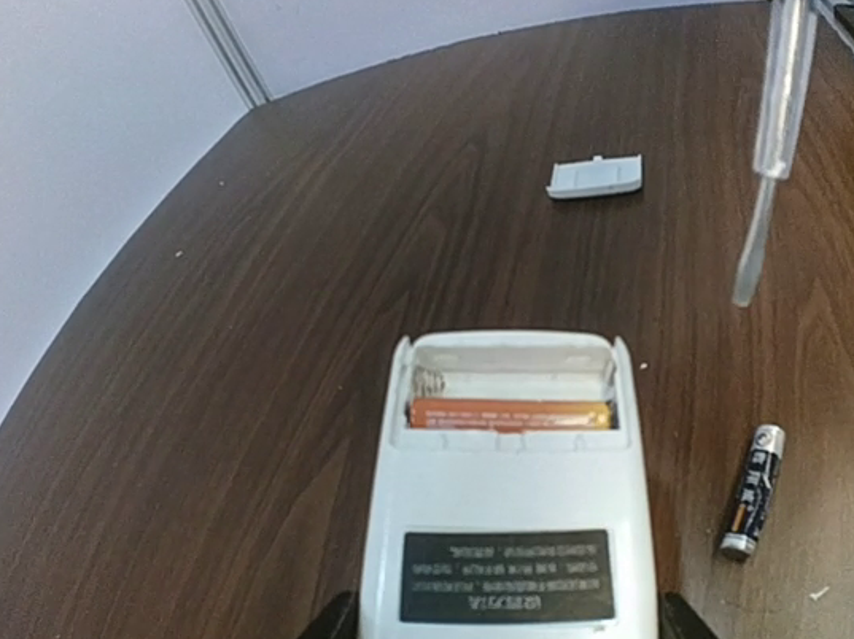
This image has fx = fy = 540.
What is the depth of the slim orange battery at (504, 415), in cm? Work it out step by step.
Actual span: about 4.3 cm
Edges: (411, 413), (611, 418)
Span in the image = sqrt((611 - 411)^2 + (418 - 413)^2) = 200 px
Depth = focal length * actual span / span in the image = 540 * 4.3 / 200 = 11.6 cm
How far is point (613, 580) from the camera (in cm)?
8.5
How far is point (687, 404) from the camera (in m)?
0.176
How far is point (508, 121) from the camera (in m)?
0.352
